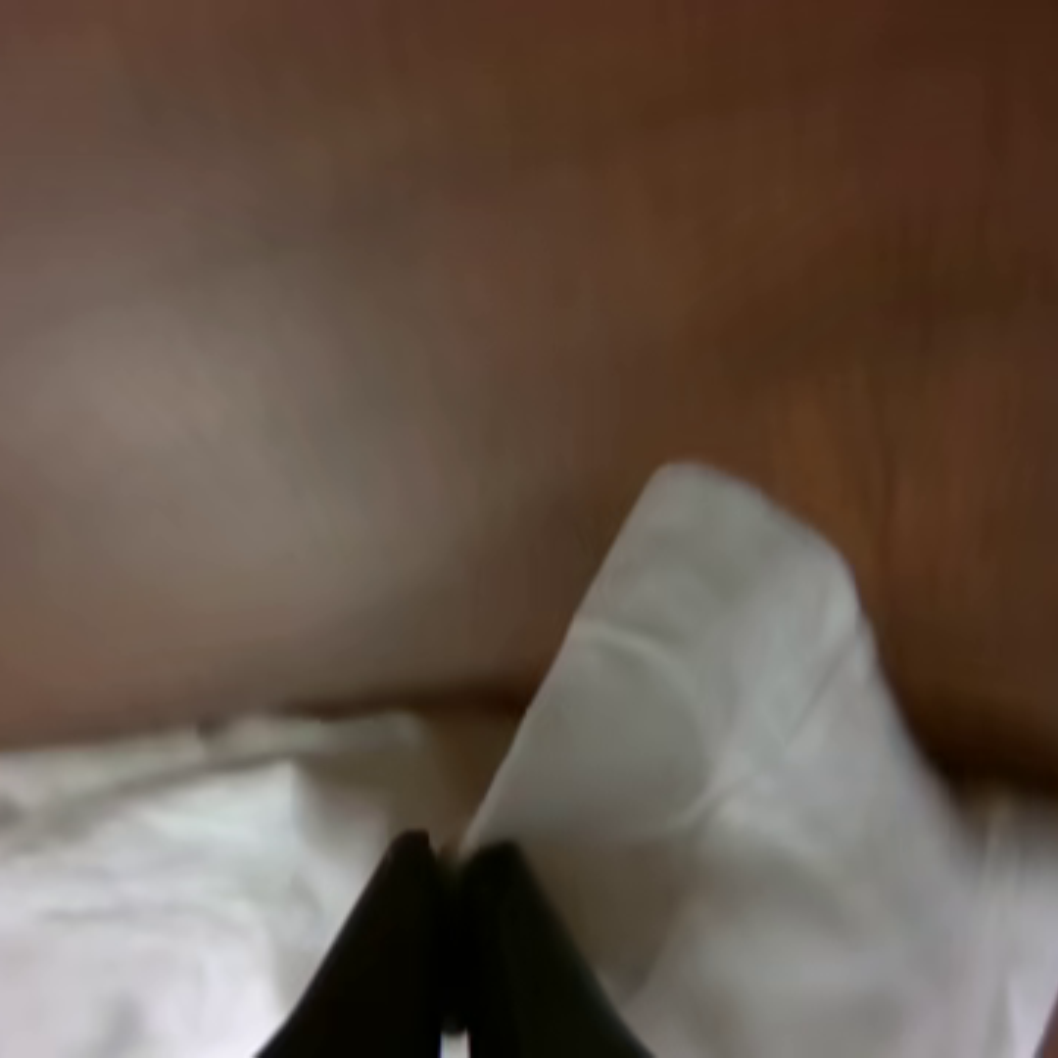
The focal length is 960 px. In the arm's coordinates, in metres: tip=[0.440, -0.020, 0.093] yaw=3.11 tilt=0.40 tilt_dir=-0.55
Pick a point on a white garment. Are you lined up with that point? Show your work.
White garment: pixel (63, 900)
Where the gripper would land: (657, 586)
Offset right in the image ~ -0.153 m
Offset up in the image ~ -0.104 m
Image right, in the arm's axes = (cos(yaw), sin(yaw)) = (cos(3.11), sin(3.11)) = (-1.000, 0.032)
Image up, in the arm's axes = (-sin(yaw), cos(yaw)) = (-0.032, -1.000)
Move = offset right * image right + offset up * image up = -0.153 * (-1.000, 0.032) + (-0.104) * (-0.032, -1.000) = (0.156, 0.099) m
Goal = tip + move = (0.440, -0.020) + (0.156, 0.099) = (0.596, 0.079) m
Length of the move = sqrt(0.156**2 + 0.099**2) = 0.185 m
Lined up (within 0.02 m)? 0.185 >= 0.02, so no
